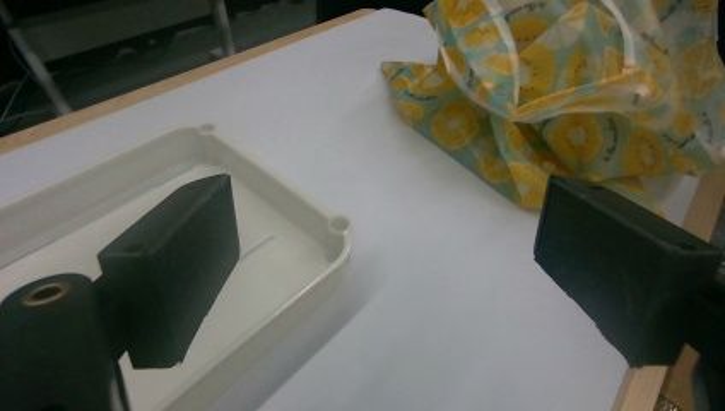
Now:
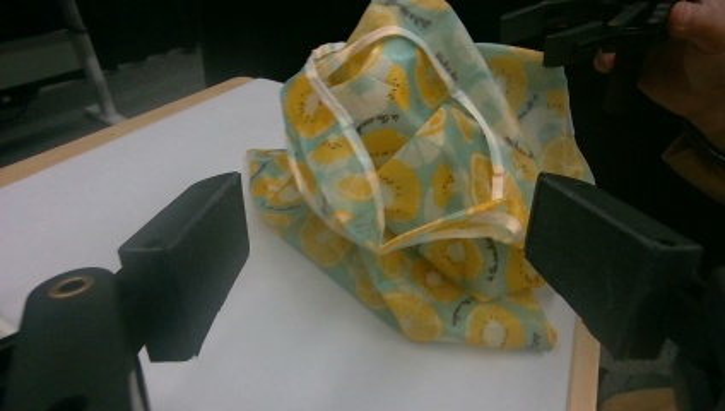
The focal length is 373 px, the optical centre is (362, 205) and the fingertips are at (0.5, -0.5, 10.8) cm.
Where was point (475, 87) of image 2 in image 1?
out of view
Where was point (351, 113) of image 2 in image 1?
[501, 4]
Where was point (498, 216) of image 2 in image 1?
[628, 87]
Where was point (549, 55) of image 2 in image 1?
out of view
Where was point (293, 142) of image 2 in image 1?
[442, 35]
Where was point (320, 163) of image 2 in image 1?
[470, 45]
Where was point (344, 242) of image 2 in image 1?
[473, 125]
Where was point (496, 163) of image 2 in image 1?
[628, 56]
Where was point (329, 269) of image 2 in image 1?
[455, 152]
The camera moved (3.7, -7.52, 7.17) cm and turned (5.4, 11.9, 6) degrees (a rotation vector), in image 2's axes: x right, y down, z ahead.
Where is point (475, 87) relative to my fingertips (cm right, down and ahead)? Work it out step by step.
In image 1: out of view, so can't triangulate
Estimated depth ≈ 26.2 cm
Right of the camera = (x − centre x) × depth ÷ focal length = (475 − 362) × 26.2 ÷ 373 = 7.9 cm
Down from the camera = (y − centre y) × depth ÷ focal length = (87 − 205) × 26.2 ÷ 373 = -8.3 cm
Offset = (right, down, depth) − fingertips = (7.9, -8.3, 26.2) − (0.5, -0.5, 10.8) = (7.4, -7.8, 15.4) cm
Would closing now pinch that exact spot? no
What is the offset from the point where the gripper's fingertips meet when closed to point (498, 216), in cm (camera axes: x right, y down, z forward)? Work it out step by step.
In image 1: (628, 87)
Lens distortion: small
Without the rotation = (628, 87) rotated by (-5.4, -11.9, -6) degrees = (510, 115)
Shift in y = 115 − 216 = -101 px
Pixels from centre = 115 − 205 = -90 px
Depth = (focal length × move down − pixels from centre × move ahead) ÷ shift = (373 × (-7.52) − (-90) × 7.17) ÷ (-101) = (-2804.96 − (-645.3)) ÷ (-101) = -2159.66 ÷ (-101) = 21.4 cm
Right of the camera = (x − centre x) × depth ÷ focal length = (498 − 362) × 21.4 ÷ 373 = 7.8 cm
Down from the camera = (y − centre y) × depth ÷ focal length = (216 − 205) × 21.4 ÷ 373 = 0.6 cm
Offset = (right, down, depth) − fingertips = (7.8, 0.6, 21.4) − (0.5, -0.5, 10.8) = (7.3, 1.1, 10.6) cm
Would closing now pinch that exact spot? no
